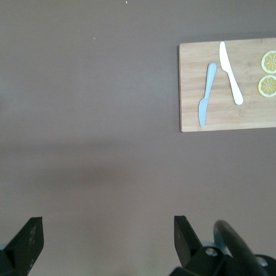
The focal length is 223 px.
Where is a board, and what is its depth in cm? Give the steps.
Location: (240, 109)
Edges: (239, 40), (244, 129)
Apparent size = sqrt((244 - 239)^2 + (129 - 40)^2) = 89 px
Physical size: about 24.2 cm
Distance = focal length * physical size / apparent size = 223 * 24.2 / 89 = 60.6 cm
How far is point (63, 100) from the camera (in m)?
0.630
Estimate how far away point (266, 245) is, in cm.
67.8
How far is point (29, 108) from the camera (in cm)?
63.4
